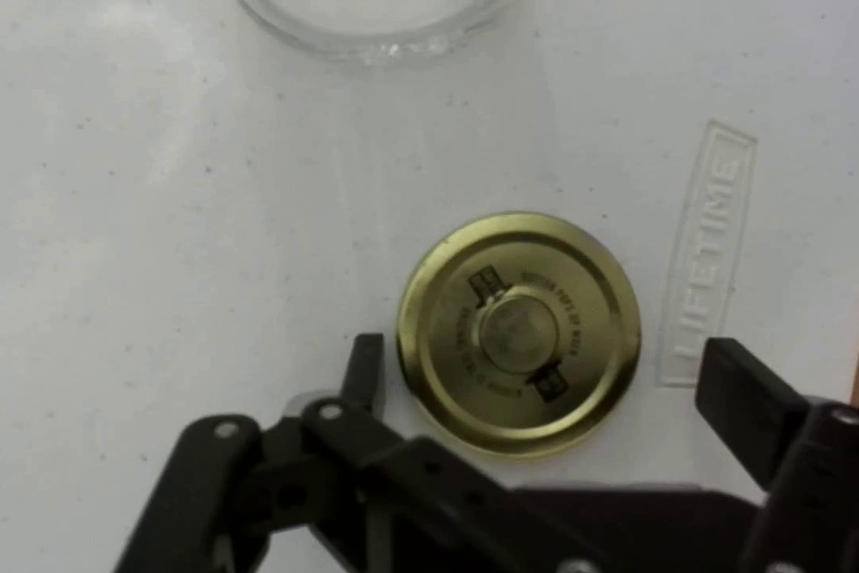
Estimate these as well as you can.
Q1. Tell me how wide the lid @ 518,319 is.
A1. 66mm

